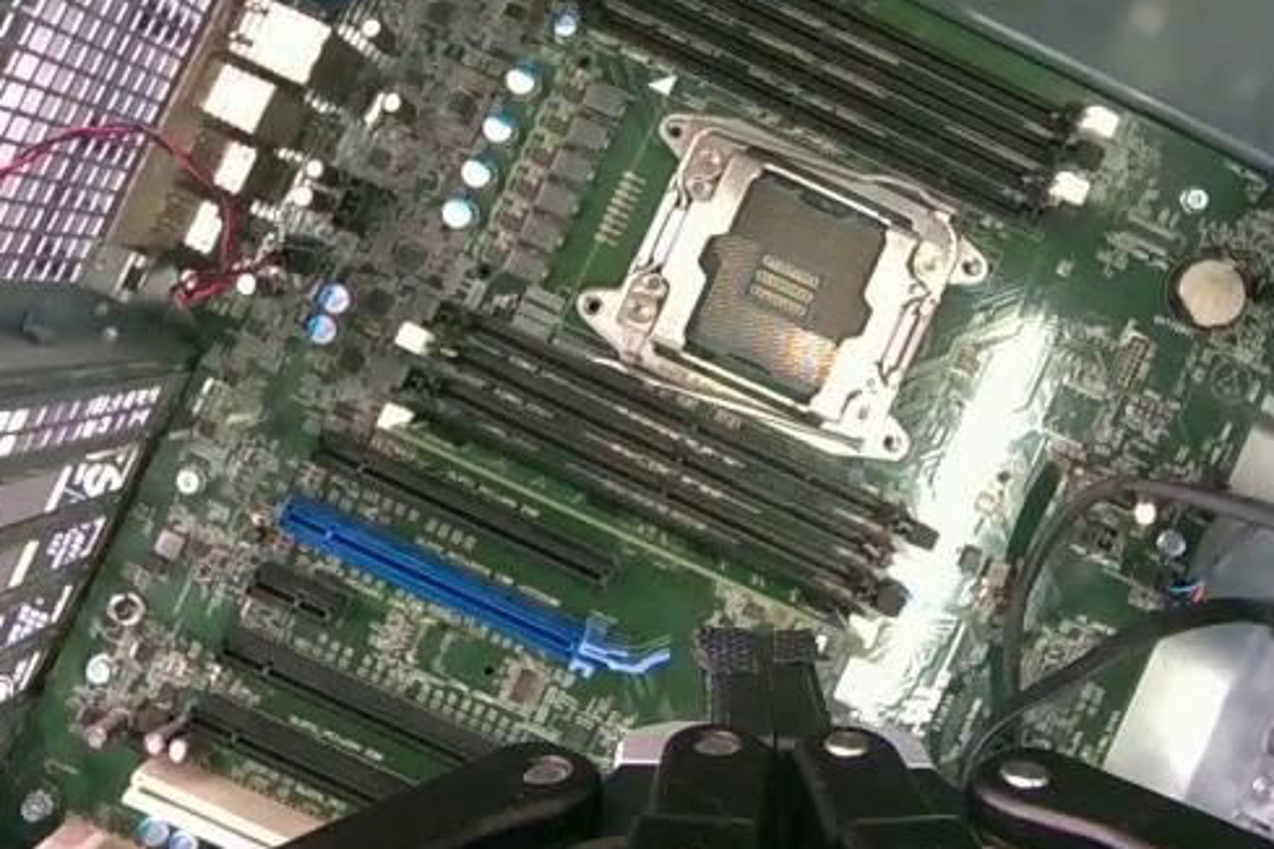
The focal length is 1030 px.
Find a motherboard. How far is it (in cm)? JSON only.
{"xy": [715, 292], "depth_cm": 29.7}
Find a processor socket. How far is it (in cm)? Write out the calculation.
Location: (790, 274)
Endpoints: (732, 407), (830, 166)
Size in pixels = sqrt((830 - 732)^2 + (407 - 166)^2) = 260 px
Real size ≈ 7.6 cm
Distance = focal length * real size / size in pixels = 1030 * 7.6 / 260 = 30.1 cm
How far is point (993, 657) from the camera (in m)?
0.297
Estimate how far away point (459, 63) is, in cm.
29.9
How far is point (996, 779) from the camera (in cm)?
10.1
